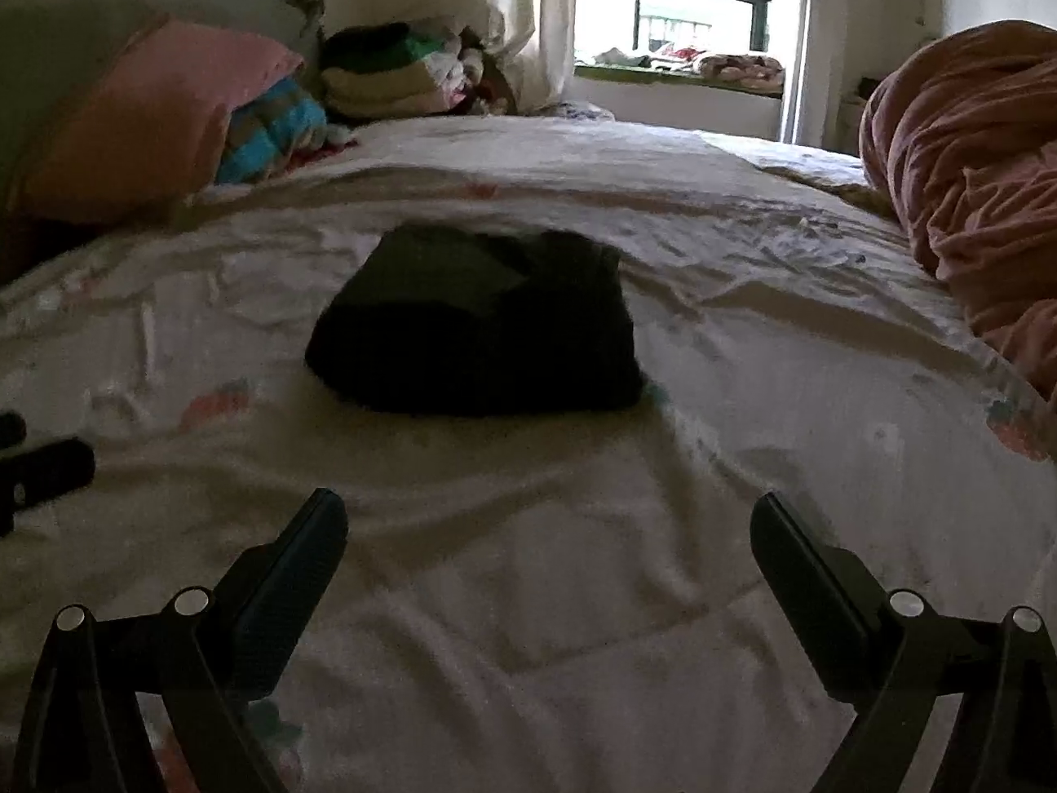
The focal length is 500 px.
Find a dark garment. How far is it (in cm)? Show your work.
Location: (451, 321)
Opposite edges: (321, 315), (632, 328)
Span in the image = sqrt((632 - 321)^2 + (328 - 315)^2) = 311 px
Physical span ≈ 18.7 cm
Distance from the camera = focal length * physical span / span in the image = 500 * 18.7 / 311 = 30.1 cm
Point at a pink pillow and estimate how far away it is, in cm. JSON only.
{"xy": [174, 70], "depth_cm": 60.6}
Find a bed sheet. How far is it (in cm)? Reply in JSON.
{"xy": [546, 637], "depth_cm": 16.1}
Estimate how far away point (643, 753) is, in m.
0.122
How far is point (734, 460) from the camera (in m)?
0.243
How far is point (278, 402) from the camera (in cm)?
28.0
